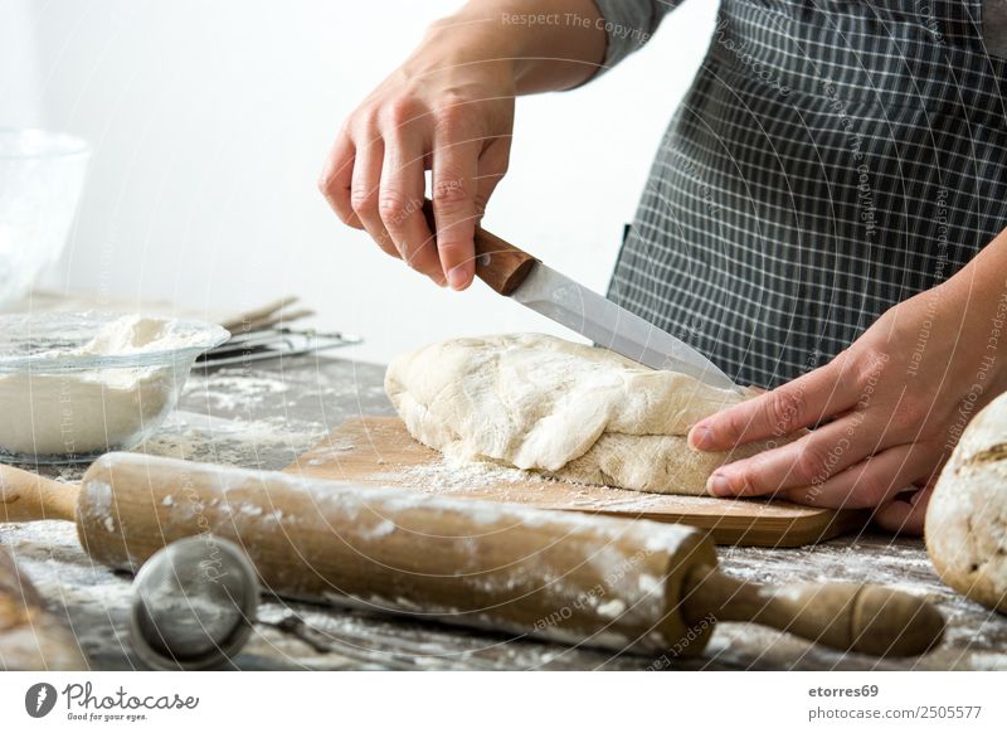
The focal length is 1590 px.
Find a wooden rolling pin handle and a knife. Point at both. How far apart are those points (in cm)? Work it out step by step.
Wooden rolling pin handle: pixel (821, 611), depth ~ 72.1 cm
Knife: pixel (584, 310), depth ~ 97.1 cm
Offset in the image plane ~ 17.4 cm
Depth offset = 97.1 - 72.1 = 25.0 cm
Straight-line distance = sqrt(offset in the image plane**2 + depth offset**2) = sqrt(17.4**2 + 25.0**2) = 30.5 cm
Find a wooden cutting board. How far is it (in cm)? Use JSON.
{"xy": [492, 482], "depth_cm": 94.4}
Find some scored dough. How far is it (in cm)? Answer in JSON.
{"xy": [559, 409], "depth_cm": 96.3}
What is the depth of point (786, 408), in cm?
90.2
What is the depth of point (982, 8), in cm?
98.6
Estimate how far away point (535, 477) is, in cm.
95.3
